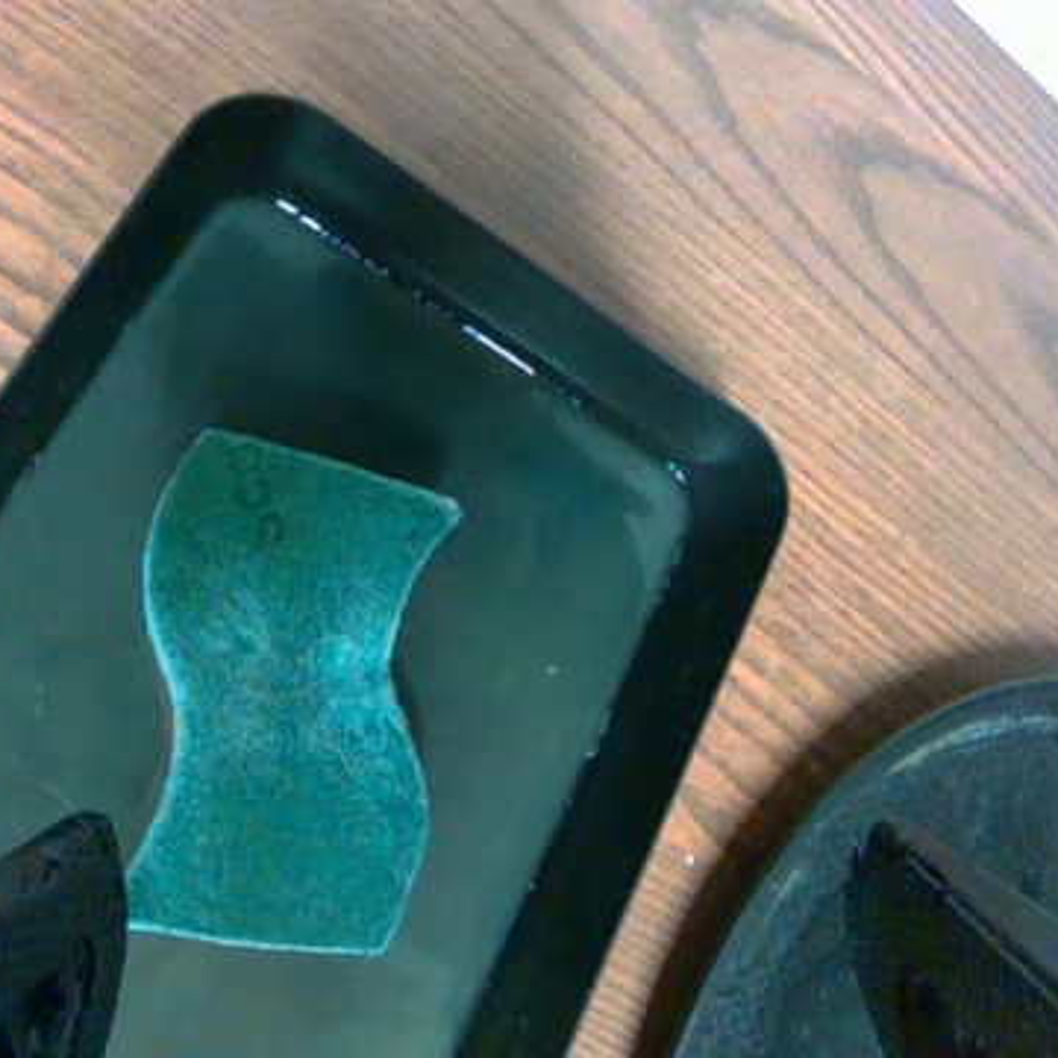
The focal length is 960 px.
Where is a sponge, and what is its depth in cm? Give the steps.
Location: (295, 539)
Opposite edges: (263, 947), (308, 456)
Apparent span = sqrt((308 - 263)^2 + (947 - 456)^2) = 493 px
Physical span ≈ 11.3 cm
Depth = focal length * physical span / apparent span = 960 * 11.3 / 493 = 22.0 cm
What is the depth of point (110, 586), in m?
0.238
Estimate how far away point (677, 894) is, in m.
0.289
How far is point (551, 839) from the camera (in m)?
0.272
